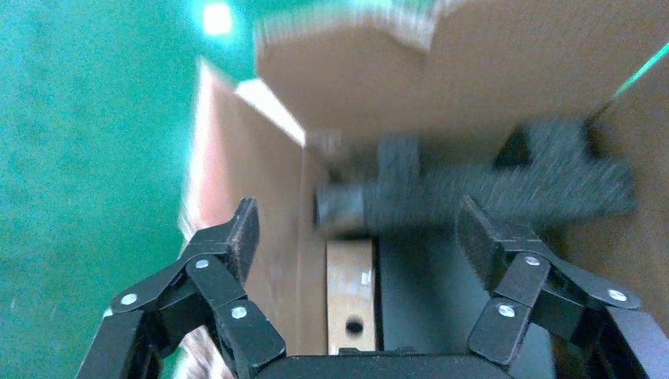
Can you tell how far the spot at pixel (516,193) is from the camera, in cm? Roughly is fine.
roughly 24 cm
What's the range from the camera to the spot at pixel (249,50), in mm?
roughly 420 mm
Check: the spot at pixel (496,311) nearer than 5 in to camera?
yes
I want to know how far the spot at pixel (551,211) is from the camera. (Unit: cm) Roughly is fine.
roughly 23 cm
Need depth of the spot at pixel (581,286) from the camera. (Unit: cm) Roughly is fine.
roughly 10 cm
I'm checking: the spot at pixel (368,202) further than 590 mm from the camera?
no
